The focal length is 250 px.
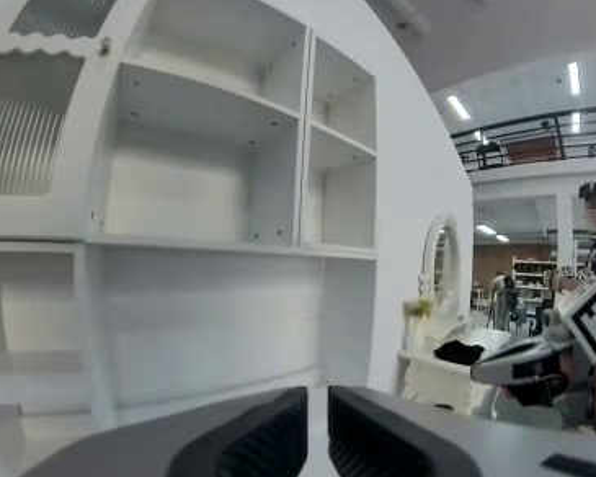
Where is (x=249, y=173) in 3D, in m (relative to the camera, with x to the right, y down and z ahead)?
(-0.148, -0.196, 0.737)

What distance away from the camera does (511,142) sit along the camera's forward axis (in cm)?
346.1

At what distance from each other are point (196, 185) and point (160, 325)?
0.385 m

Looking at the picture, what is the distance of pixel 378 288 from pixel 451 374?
765mm

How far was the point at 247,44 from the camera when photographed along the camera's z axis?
657 mm

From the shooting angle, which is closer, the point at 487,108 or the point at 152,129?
the point at 152,129

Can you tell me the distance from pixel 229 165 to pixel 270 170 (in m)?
0.142

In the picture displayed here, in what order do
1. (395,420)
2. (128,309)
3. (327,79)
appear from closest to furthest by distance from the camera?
(395,420) → (128,309) → (327,79)

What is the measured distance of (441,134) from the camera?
5.472ft

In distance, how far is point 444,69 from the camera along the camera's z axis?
146.41 inches

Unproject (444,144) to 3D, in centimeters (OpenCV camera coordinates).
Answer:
(112.0, -75.7, 168.9)

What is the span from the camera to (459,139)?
4289 mm

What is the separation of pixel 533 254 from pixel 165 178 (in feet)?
24.229

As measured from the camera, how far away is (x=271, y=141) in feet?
2.145

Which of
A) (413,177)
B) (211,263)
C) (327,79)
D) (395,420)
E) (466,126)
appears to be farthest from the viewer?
(466,126)

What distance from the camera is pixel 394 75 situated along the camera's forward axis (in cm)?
127.8

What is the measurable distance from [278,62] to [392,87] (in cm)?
87.8

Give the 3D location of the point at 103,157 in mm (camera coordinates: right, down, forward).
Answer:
(-370, -162, 404)

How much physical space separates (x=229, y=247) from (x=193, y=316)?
308 mm

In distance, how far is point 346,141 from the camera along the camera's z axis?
0.648 metres

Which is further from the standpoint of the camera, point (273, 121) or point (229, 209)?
point (229, 209)

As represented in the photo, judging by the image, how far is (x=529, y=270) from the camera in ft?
14.866

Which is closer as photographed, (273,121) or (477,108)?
(273,121)
